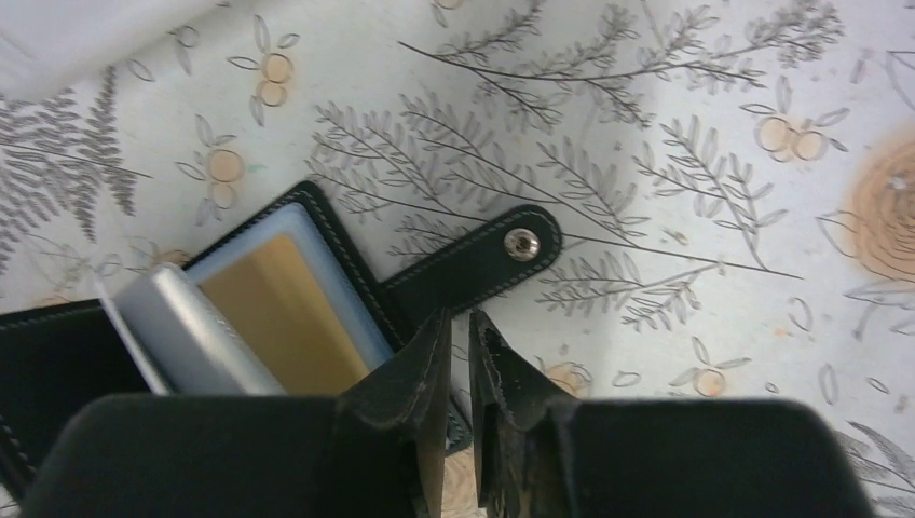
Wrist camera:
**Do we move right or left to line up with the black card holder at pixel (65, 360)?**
left

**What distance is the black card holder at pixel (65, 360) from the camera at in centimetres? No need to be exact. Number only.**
11

